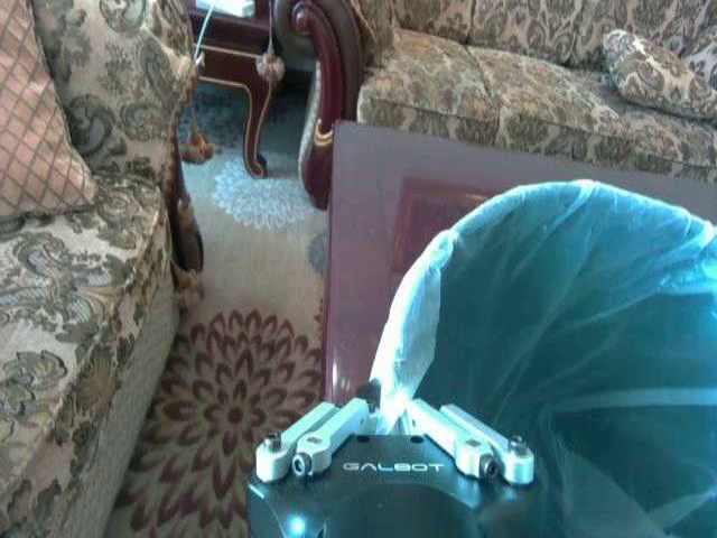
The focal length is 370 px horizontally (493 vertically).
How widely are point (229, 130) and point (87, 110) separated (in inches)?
39.10

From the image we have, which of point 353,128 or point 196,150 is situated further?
point 196,150

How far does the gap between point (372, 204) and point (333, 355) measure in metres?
0.297

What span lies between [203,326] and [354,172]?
632 mm

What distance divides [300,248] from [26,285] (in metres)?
0.843

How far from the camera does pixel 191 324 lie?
42.94 inches

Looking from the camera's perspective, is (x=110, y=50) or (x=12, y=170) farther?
(x=110, y=50)

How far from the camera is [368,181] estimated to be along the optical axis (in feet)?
2.528

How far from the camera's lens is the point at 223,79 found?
131.3 cm

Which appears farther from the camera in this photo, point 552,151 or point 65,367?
point 552,151

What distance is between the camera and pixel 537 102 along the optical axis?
4.361 feet

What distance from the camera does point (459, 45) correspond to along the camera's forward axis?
5.418ft

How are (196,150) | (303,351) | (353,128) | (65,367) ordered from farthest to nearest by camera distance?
(303,351), (196,150), (353,128), (65,367)

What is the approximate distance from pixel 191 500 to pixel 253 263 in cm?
60.0

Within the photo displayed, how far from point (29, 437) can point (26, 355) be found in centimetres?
9.3

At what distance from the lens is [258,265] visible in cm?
126.1

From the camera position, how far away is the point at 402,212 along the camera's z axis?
28.41 inches

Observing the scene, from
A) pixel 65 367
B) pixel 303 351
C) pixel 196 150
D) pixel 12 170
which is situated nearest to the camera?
pixel 65 367

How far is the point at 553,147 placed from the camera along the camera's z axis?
1.326m

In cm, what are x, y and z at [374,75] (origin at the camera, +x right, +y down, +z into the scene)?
(3.7, -51.7, 128.7)

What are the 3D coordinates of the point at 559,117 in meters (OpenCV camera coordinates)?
(0.714, -0.418, 1.318)

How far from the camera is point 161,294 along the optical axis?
87.2 centimetres

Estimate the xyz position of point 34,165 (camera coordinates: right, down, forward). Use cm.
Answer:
(-55.9, -13.2, 60.8)
